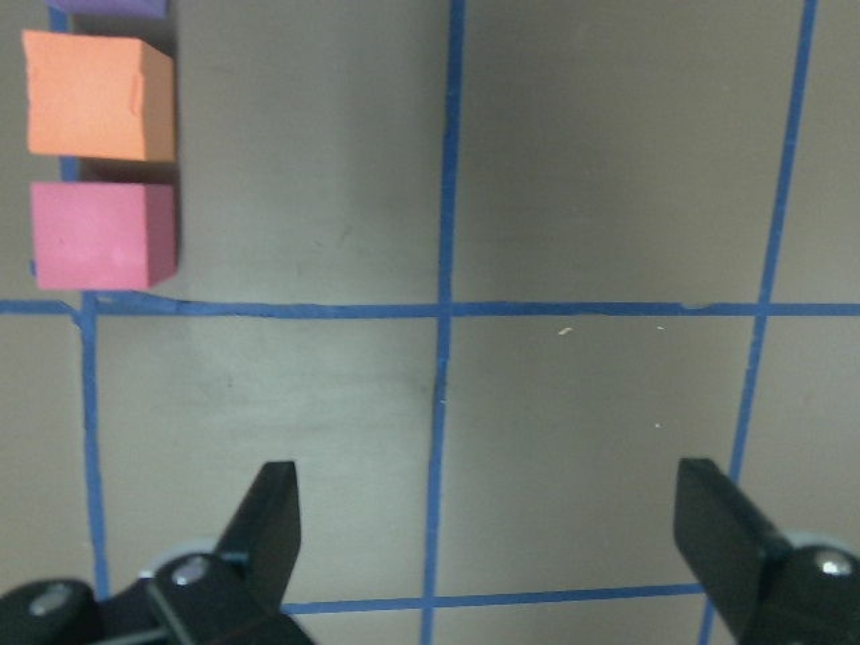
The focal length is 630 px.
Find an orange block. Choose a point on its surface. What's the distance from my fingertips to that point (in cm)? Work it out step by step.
Where the fingertips would meet: pixel (486, 472), depth ≈ 15.9 cm
Orange block: pixel (100, 90), depth ≈ 32.9 cm
Ahead = object depth - fingertip depth = 32.9 - 15.9 = 17.0 cm
Right of the fingertips ≈ -19.1 cm
Down from the fingertips ≈ -15.9 cm
Distance = √(ahead² + right² + down²) = √(17.0² + (-19.1)² + (-15.9)²) = 30.1 cm
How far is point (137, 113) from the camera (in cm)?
33.4
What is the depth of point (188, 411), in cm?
43.5
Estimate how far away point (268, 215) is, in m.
0.410
